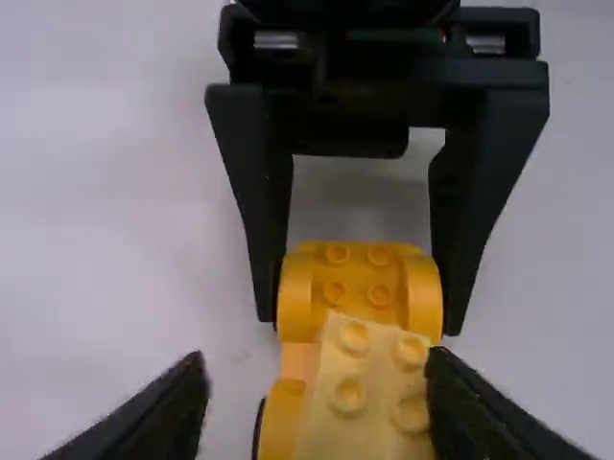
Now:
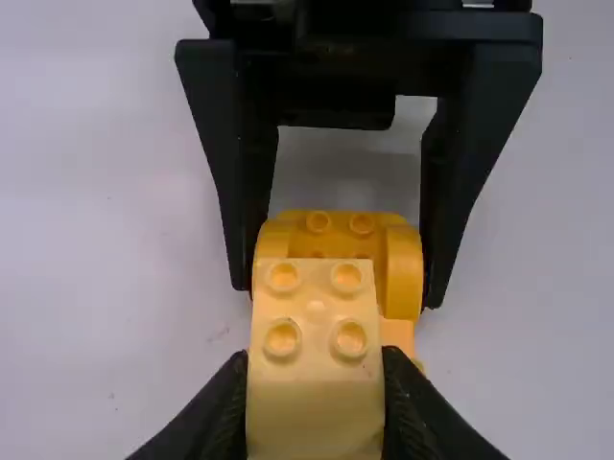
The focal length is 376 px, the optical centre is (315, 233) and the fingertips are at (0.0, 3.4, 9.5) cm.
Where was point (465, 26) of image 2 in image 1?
[477, 72]
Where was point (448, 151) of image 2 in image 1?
[459, 184]
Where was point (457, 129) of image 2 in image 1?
[470, 167]
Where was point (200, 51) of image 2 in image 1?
[232, 96]
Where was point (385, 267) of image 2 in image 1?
[405, 297]
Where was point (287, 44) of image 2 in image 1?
[306, 86]
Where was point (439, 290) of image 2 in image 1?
[458, 320]
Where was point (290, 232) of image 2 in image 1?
[312, 264]
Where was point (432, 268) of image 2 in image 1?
[450, 299]
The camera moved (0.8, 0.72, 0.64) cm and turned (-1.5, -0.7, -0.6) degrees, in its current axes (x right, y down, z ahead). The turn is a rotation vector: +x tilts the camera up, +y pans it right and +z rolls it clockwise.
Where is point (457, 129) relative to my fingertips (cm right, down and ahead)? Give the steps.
In image 1: (470, 167)
Lens distortion: small
Without the rotation = (470, 167) rotated by (1.5, 0.7, 0.6) degrees = (477, 158)
Disparity in y = 158 - 129 = 29 px
Pixels from centre = 158 - 233 = -75 px
Depth = (focal length × move down - pixels from centre × move ahead) / disparity = (376 × 0.72 - (-75) × 0.64) / 29 = (270.72 - (-48)) / 29 = 318.72 / 29 = 11.0 cm
Right of the camera = (x - centre x) × depth / focal length = (457 - 315) × 11.0 / 376 = 4.2 cm
Down from the camera = (y - centre y) × depth / focal length = (129 - 233) × 11.0 / 376 = -3.0 cm
From the fingertips = (right, down, depth) - fingertips = (4.2, -3.0, 11.0) - (0.0, 3.4, 9.5) = (4.2, -6.4, 1.5) cm
Between the fingers? no
